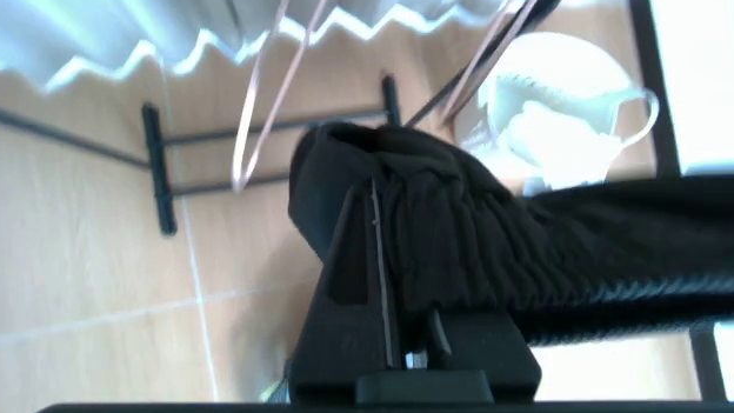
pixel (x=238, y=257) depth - 119.5 centimeters
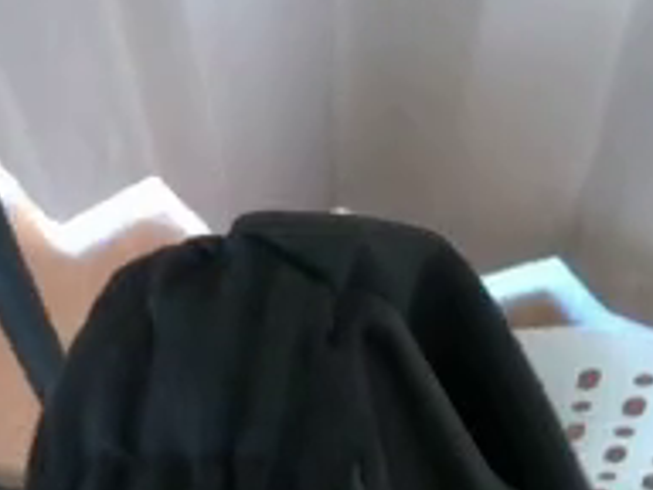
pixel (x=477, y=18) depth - 82.6 centimeters
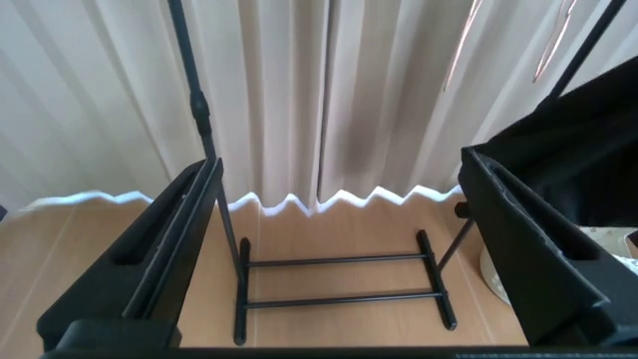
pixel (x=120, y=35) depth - 88.4 centimeters
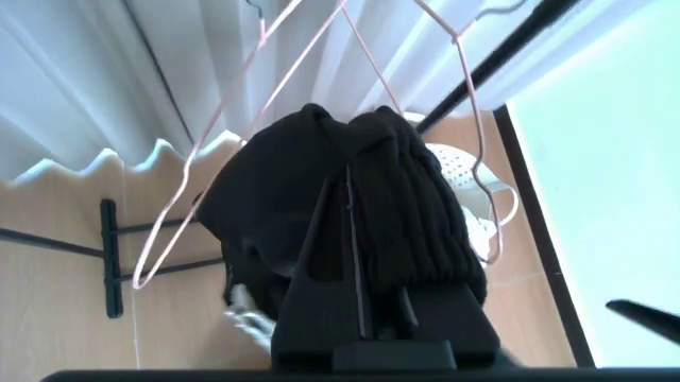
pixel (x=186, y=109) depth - 103.5 centimeters
